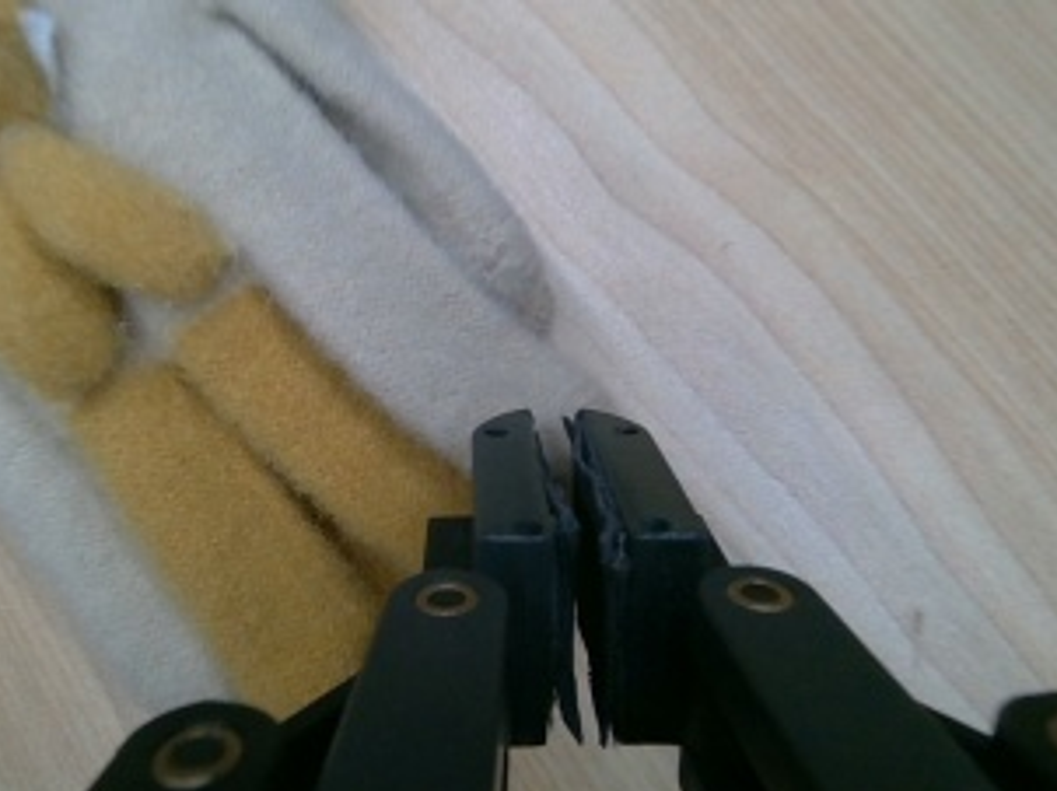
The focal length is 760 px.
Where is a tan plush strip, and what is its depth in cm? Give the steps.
Position in the image: (358, 467)
Endpoints: (282, 470), (358, 393)
Size in pixels = √((358 - 282)² + (470 - 393)²) = 108 px
Physical size ≈ 1.4 cm
Distance from the camera = focal length · physical size / size in pixels = 760 · 1.4 / 108 = 9.9 cm
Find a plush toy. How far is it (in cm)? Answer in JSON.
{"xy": [246, 271], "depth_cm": 11.9}
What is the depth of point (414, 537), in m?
0.096
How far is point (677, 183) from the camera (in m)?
0.149
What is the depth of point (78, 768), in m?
0.121
